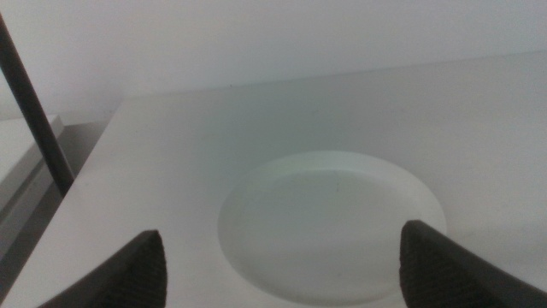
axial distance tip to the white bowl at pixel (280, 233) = 19.0 cm
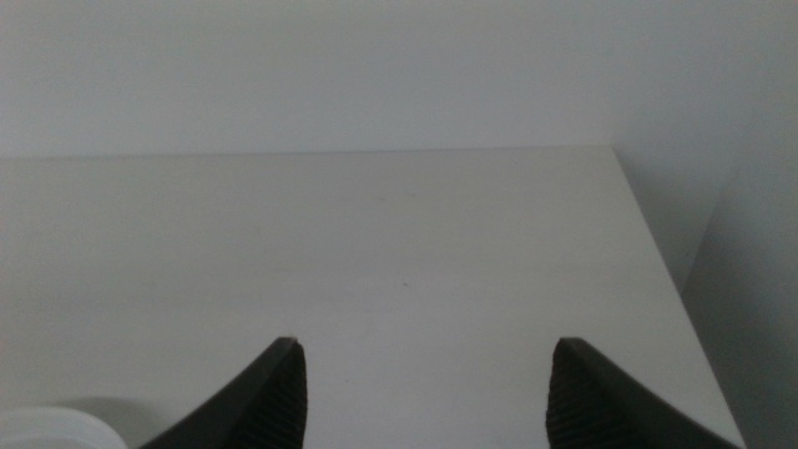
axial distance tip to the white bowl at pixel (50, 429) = 21.7 cm
